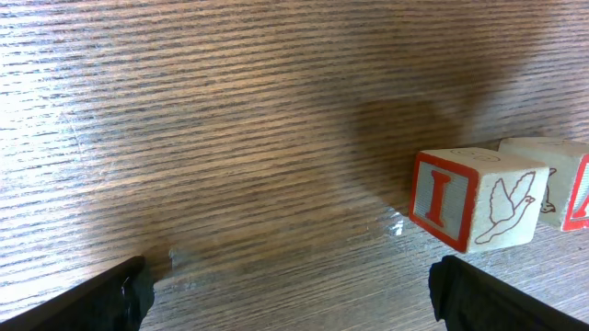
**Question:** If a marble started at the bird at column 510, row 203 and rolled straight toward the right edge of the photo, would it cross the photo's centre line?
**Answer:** no

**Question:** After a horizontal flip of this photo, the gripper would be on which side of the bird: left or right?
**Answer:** right

